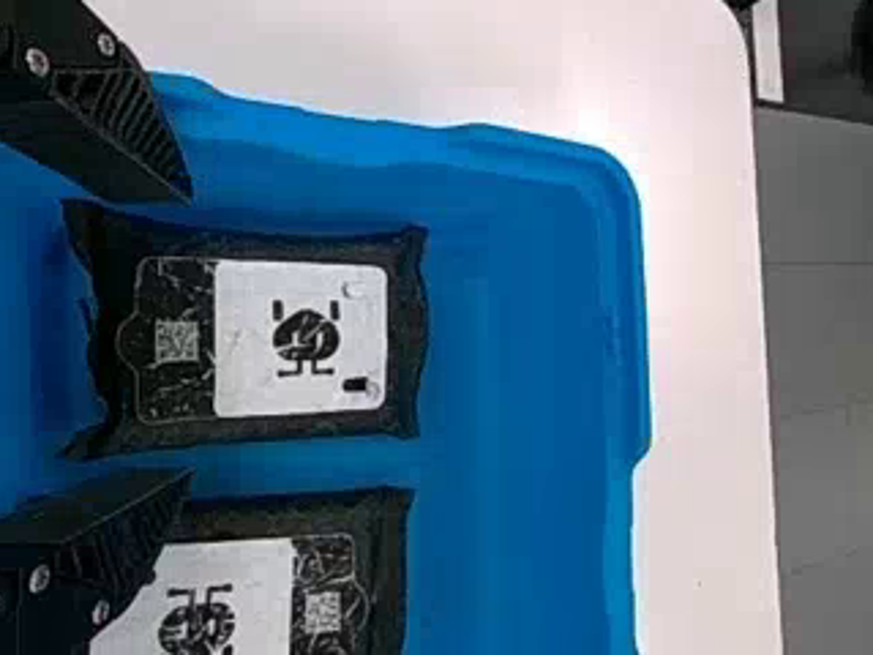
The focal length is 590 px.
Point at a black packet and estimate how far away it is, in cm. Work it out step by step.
Position in the image: (312, 301)
Edges: (91, 330), (426, 330)
Apparent size = 426 - 91 = 335 px
Physical size ~ 12.2 cm
Depth = focal length * physical size / apparent size = 590 * 12.2 / 335 = 21.5 cm
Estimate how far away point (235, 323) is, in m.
0.206
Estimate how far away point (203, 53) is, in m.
0.241
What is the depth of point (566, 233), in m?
0.240
